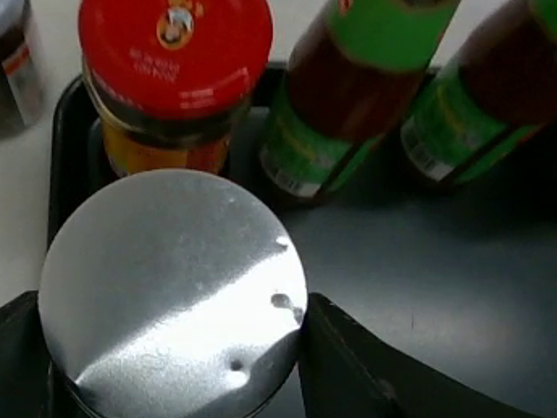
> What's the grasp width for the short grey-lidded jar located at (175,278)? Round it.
about 5 centimeters
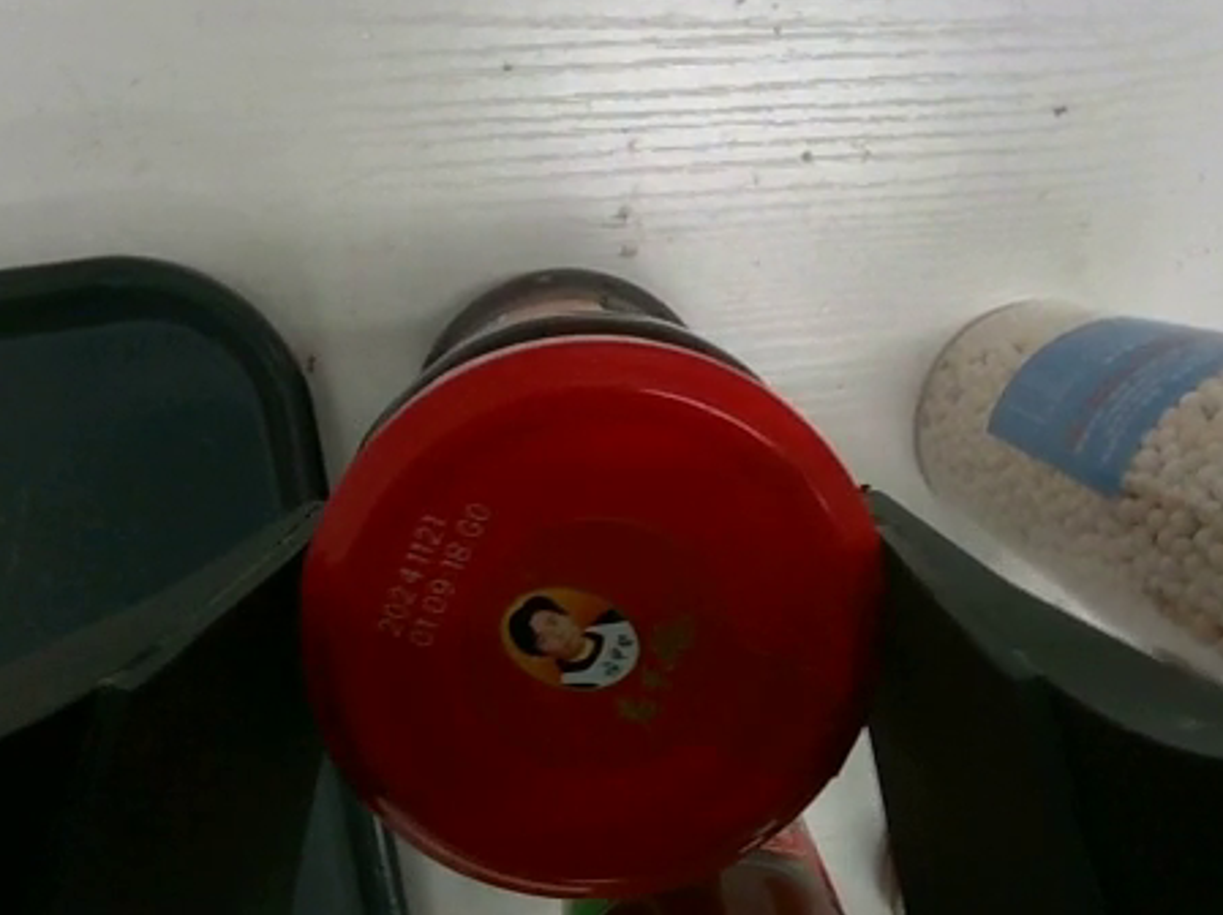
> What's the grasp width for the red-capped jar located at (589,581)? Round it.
about 6 centimeters
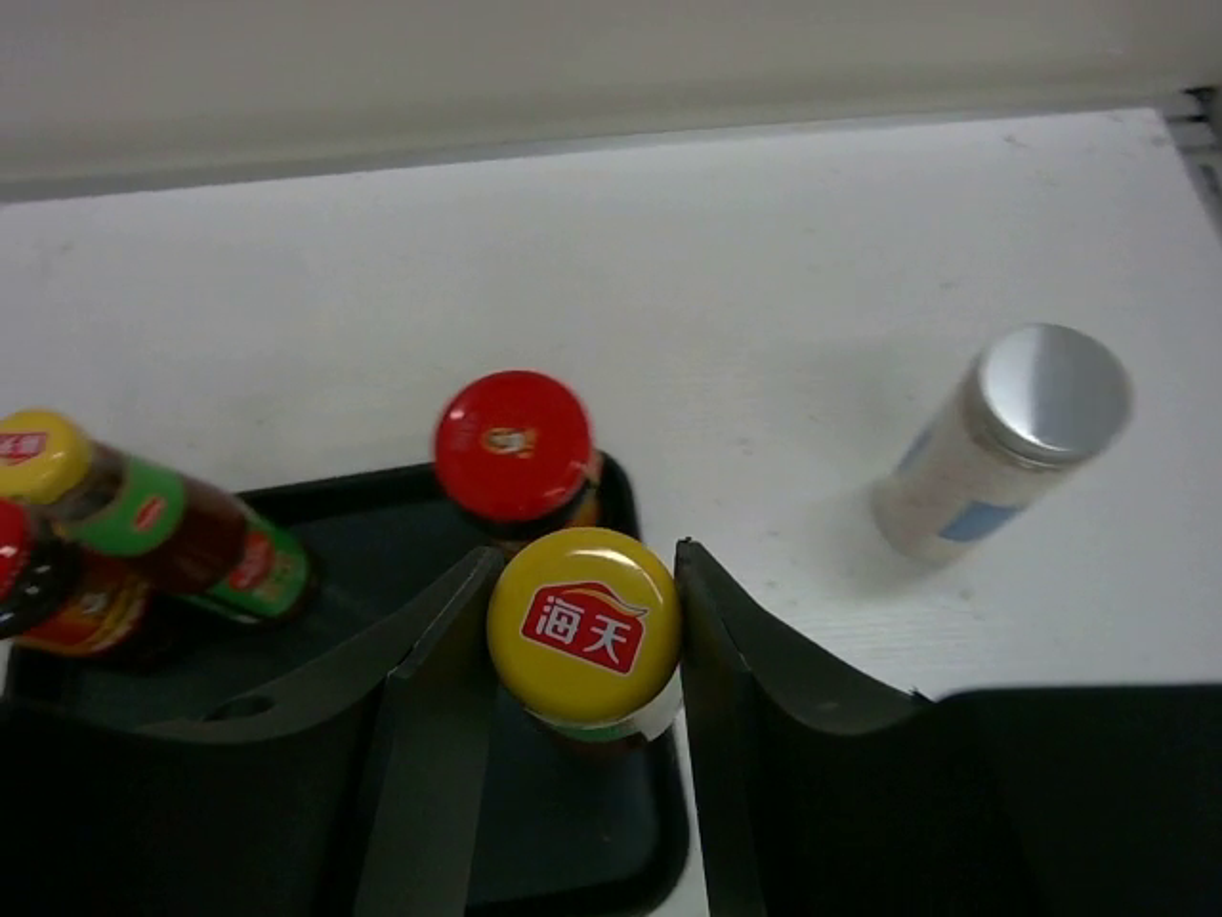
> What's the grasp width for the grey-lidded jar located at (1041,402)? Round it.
about 6 centimeters
